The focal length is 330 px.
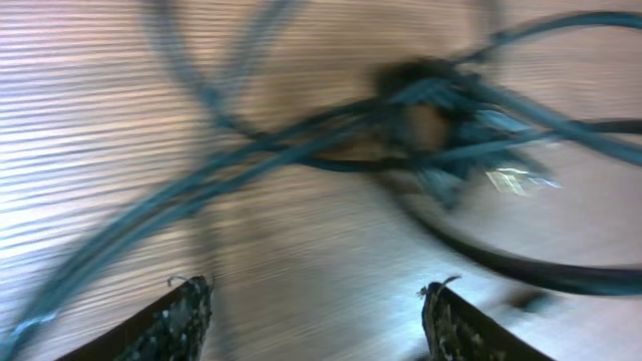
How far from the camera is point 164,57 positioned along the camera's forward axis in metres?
0.12

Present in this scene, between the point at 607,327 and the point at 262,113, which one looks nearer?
the point at 262,113

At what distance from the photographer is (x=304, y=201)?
147 millimetres

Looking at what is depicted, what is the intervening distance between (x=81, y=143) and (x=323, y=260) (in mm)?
106

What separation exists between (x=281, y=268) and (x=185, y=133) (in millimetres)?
69

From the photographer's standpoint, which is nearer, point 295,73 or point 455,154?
point 295,73

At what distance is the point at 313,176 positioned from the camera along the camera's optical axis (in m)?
0.15

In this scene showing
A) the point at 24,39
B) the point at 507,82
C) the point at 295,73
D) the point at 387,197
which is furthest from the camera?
the point at 507,82

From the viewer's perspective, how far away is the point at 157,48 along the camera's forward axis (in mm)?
121

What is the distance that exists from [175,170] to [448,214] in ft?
0.47

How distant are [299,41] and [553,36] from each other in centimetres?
18.2

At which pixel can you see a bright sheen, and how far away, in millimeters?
(60,150), 110 millimeters

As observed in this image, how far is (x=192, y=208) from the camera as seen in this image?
128mm

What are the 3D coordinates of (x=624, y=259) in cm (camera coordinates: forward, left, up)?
(26.1, -24.5, -6.3)

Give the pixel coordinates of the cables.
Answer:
(431, 100)

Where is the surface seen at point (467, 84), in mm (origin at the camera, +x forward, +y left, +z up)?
(184, -83, 55)

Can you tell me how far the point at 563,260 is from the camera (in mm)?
228

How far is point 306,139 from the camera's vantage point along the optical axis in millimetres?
146

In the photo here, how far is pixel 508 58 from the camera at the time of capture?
19.7 centimetres
